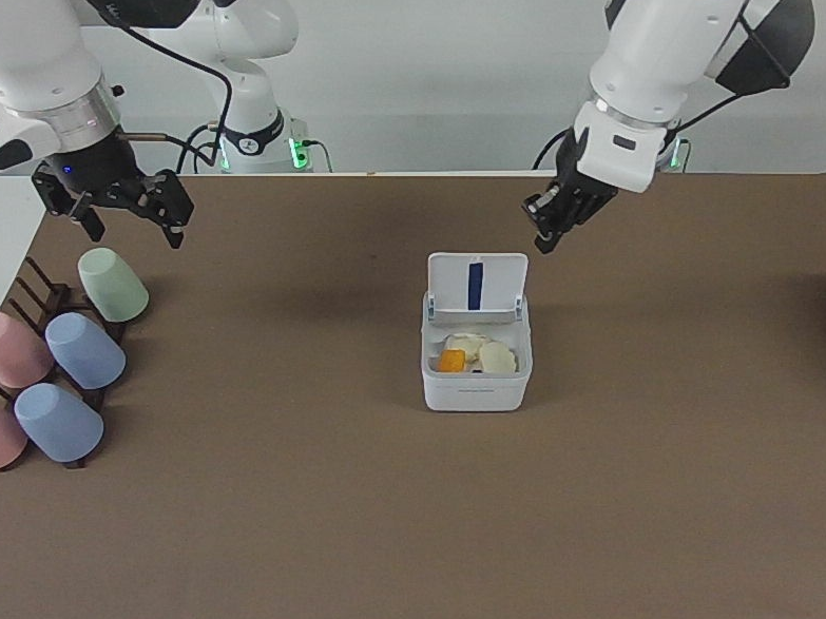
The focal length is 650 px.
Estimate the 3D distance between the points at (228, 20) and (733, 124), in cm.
151.5
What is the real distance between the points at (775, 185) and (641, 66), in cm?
85.0
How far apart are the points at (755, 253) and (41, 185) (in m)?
1.06
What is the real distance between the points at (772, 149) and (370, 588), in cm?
186.9
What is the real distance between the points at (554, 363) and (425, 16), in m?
1.07
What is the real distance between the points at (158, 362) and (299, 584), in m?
0.41
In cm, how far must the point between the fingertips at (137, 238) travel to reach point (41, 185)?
11.0
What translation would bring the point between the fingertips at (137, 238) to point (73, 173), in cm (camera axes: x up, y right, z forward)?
4.8, 0.7, -13.5
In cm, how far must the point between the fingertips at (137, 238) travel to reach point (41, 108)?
21.8
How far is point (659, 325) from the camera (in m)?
1.05
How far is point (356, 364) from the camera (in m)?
1.00
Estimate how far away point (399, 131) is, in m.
1.95
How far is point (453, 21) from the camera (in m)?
1.67
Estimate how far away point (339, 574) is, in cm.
82.3
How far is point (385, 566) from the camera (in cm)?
82.7
